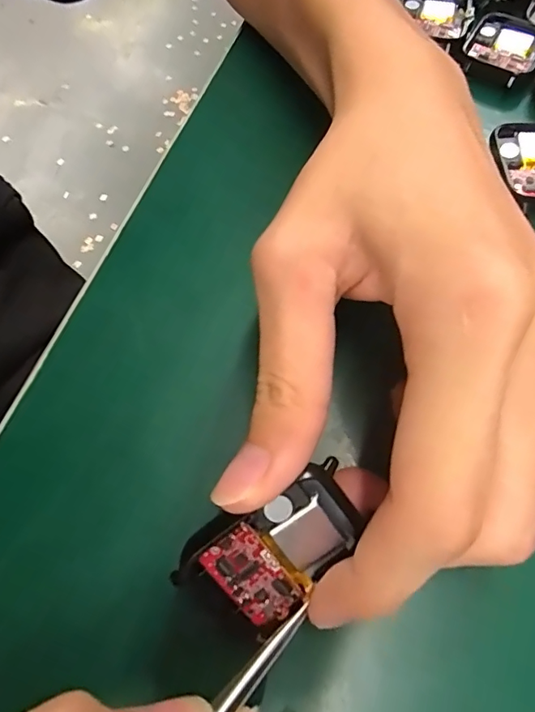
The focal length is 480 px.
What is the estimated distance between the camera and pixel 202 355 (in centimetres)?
16.7

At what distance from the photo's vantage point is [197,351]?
0.553 feet

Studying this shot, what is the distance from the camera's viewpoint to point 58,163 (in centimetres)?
117.2

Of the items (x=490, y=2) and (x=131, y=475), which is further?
(x=490, y=2)

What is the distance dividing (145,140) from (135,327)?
1.19m

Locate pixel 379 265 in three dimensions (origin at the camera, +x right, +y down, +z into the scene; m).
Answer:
(0.028, -0.023, 0.114)

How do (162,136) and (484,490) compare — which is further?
(162,136)

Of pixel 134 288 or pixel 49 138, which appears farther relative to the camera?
pixel 49 138

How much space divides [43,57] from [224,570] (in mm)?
1704

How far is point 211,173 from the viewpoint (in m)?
0.20

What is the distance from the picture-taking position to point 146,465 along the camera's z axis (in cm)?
16.0

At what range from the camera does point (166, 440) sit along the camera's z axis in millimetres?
162

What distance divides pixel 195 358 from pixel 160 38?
1615 millimetres

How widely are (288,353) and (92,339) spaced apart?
9.0cm

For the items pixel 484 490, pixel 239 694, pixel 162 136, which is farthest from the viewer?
pixel 162 136

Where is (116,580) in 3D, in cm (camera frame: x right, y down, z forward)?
(-4.3, 6.4, 15.1)

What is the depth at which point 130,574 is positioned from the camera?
0.15 m

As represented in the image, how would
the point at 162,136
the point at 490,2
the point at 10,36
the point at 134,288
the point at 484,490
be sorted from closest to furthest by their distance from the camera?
the point at 484,490 < the point at 134,288 < the point at 490,2 < the point at 162,136 < the point at 10,36

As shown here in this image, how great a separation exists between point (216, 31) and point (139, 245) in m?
1.52

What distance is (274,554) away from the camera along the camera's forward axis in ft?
0.43

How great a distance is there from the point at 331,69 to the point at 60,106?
1.37 metres

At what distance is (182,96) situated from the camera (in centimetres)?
126.2

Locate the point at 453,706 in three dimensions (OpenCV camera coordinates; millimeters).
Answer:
(48, 88, 130)
